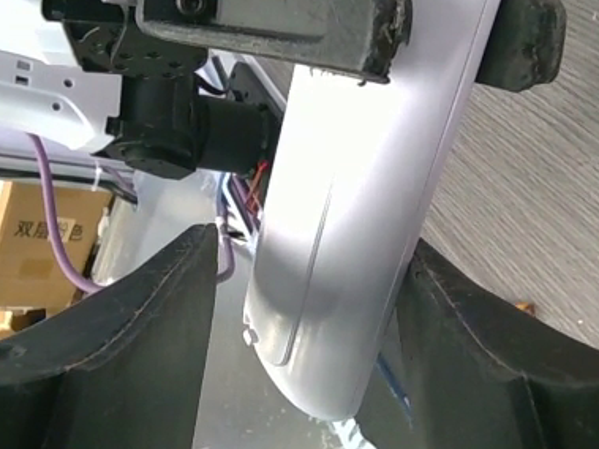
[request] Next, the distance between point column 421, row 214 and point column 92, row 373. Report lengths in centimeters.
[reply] 6.9 centimeters
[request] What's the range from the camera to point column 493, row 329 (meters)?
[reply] 0.087 meters
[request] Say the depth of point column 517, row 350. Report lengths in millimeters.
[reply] 77 millimeters
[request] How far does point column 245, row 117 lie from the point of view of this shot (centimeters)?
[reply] 50.6 centimeters
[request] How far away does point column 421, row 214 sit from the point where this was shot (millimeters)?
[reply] 117 millimeters
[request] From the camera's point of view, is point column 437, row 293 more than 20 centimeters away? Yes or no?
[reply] No
